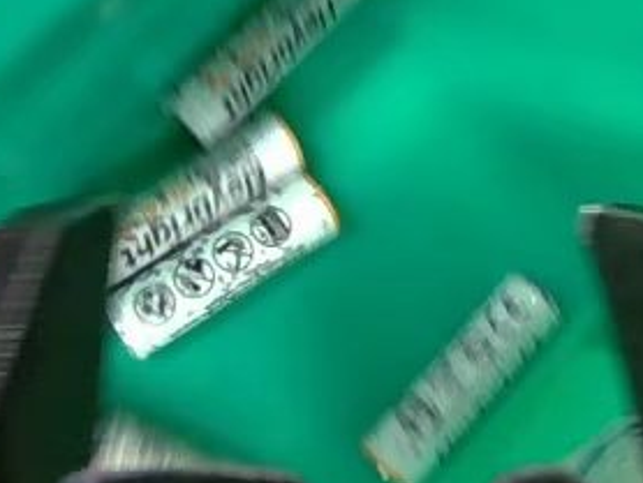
the batteries at (223,236) distance to camera: 19.3 centimetres
the point at (385,451) distance to camera: 19.4 centimetres
the point at (380,479) distance to camera: 19.7 centimetres
the point at (193,354) distance to camera: 19.6 centimetres
the point at (139,403) distance to camera: 19.5 centimetres
the point at (283,63) distance to camera: 19.8 centimetres
